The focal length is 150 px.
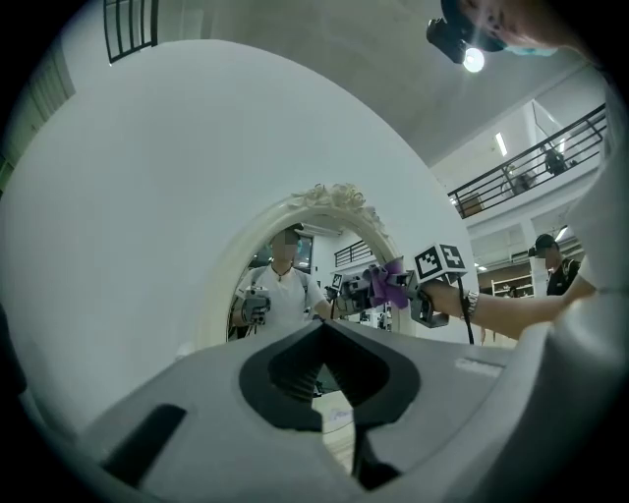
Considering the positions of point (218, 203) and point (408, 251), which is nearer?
point (218, 203)

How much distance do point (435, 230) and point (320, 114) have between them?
0.82 metres

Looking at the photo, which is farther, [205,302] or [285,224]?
[285,224]

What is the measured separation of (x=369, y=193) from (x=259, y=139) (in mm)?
373

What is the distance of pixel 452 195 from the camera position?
9.580 feet

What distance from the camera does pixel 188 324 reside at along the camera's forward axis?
190mm

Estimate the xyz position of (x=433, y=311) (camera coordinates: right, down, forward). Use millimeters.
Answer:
(239, 130, 248)

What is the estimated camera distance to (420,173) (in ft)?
2.91

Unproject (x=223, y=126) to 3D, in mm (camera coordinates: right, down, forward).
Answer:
(-268, -350, 307)

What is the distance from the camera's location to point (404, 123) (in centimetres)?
303.3

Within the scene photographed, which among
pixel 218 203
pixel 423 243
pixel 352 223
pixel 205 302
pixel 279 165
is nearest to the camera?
pixel 205 302

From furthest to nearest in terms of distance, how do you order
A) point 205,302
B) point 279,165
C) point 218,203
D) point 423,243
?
point 423,243 → point 279,165 → point 218,203 → point 205,302

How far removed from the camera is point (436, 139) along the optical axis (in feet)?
9.35

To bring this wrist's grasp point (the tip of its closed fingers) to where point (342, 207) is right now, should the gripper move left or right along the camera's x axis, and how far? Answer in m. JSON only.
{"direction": "right", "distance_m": 0.056}

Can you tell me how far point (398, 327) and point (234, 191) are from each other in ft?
1.88

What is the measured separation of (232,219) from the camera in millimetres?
266

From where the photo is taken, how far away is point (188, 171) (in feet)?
0.80

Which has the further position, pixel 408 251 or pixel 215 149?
pixel 408 251

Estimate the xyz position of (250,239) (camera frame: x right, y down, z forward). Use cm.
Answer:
(-12.7, -1.9, 26.3)

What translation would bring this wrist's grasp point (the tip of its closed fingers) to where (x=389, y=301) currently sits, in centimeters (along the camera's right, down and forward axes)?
(19.1, 9.2, 26.8)

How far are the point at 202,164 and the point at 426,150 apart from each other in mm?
5220

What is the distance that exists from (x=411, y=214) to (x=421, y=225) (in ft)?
0.26

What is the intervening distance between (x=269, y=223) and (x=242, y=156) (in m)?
0.20

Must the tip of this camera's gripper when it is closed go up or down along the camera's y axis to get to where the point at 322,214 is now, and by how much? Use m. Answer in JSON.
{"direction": "up", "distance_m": 0.142}

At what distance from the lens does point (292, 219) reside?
322 millimetres

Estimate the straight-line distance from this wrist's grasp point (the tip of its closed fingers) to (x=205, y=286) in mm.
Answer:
229

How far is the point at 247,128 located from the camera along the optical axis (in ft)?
1.11
